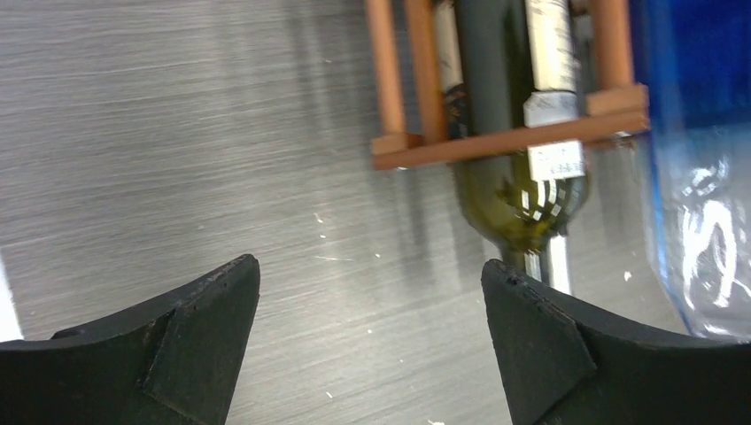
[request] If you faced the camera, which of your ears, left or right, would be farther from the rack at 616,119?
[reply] right
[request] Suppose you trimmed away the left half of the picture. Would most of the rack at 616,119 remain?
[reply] yes
